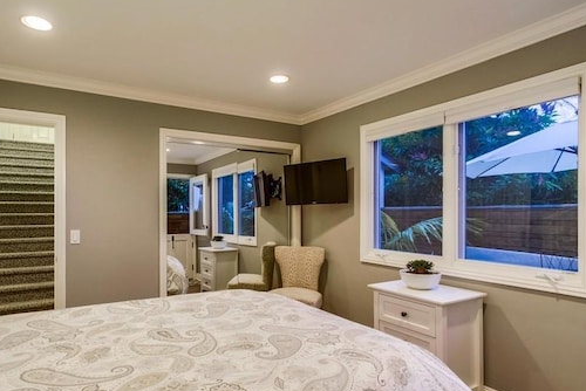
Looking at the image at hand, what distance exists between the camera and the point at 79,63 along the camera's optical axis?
252cm

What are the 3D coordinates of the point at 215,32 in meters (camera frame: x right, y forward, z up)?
(-0.50, 2.18, 1.02)

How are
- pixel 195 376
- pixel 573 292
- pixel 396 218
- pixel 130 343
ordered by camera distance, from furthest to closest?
pixel 396 218
pixel 573 292
pixel 130 343
pixel 195 376

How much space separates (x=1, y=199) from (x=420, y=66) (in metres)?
5.44

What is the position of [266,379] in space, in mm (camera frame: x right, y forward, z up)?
(-85, 1057, -570)

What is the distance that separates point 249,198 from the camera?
4.68 meters

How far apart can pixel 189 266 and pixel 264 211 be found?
188 centimetres

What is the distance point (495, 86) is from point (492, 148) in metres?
0.42

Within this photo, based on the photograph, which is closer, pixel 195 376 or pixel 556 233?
pixel 195 376

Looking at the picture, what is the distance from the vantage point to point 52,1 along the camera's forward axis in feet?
5.87

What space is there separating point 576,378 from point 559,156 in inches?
51.3

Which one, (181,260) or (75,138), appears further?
(181,260)

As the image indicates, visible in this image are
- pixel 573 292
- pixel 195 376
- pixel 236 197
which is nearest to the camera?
pixel 195 376

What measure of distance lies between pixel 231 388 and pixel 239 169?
389 centimetres

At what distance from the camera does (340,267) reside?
3653mm

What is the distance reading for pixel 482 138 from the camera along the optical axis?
106 inches

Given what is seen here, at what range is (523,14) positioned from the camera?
215cm

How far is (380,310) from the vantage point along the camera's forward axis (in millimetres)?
2714

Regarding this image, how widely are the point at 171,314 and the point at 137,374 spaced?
0.71 m

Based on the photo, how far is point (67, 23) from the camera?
6.56 ft

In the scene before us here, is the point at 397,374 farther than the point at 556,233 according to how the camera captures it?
No

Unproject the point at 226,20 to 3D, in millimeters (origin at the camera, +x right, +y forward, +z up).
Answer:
(-399, 2058, 1029)

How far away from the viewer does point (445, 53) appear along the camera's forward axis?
8.52 ft
